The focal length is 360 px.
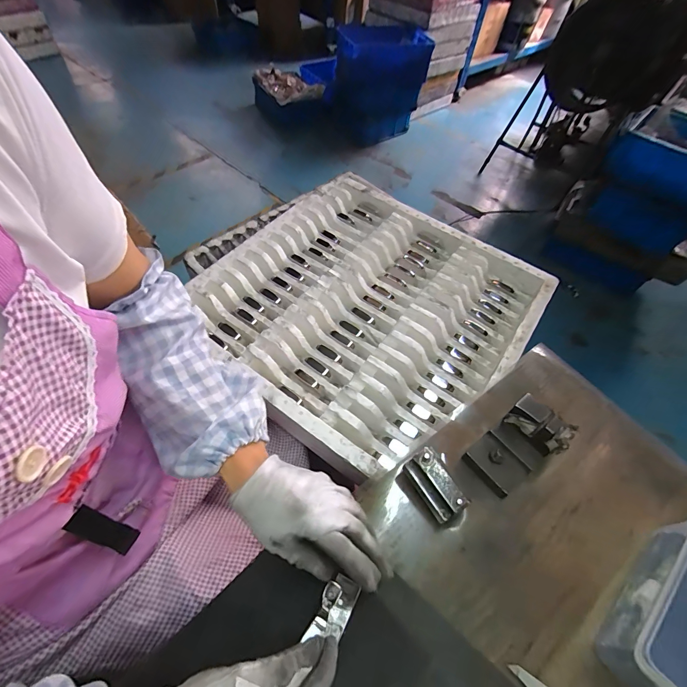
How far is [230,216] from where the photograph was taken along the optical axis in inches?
84.18

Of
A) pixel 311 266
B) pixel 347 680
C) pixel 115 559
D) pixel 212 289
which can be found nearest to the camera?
pixel 347 680

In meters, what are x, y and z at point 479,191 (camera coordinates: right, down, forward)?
(0.911, -1.021, 2.383)

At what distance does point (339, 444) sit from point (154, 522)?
23.8 centimetres

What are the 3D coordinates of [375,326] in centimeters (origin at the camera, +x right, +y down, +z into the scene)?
(5.8, -3.1, 65.3)

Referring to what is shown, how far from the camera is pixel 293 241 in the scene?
2.432 feet

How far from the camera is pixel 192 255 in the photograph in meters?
0.810

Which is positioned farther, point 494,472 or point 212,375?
point 494,472

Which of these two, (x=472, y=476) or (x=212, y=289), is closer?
(x=472, y=476)

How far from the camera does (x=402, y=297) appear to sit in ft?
2.264

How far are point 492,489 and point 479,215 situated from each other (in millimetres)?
2154

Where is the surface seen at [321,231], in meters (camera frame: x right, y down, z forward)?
(-0.048, -0.247, 0.783)

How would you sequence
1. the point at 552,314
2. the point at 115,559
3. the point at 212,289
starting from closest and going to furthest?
the point at 115,559 < the point at 212,289 < the point at 552,314

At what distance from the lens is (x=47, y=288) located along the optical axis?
227 mm

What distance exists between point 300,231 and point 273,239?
0.060m

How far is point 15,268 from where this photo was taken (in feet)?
0.671

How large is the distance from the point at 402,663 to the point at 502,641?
0.332 ft

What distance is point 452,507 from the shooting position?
36.3 cm

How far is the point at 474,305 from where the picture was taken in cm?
70.8

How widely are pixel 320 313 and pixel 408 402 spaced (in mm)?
217

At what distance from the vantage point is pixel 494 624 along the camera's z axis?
1.146ft

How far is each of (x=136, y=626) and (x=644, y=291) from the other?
2.535 meters

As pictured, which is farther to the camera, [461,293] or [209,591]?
[461,293]
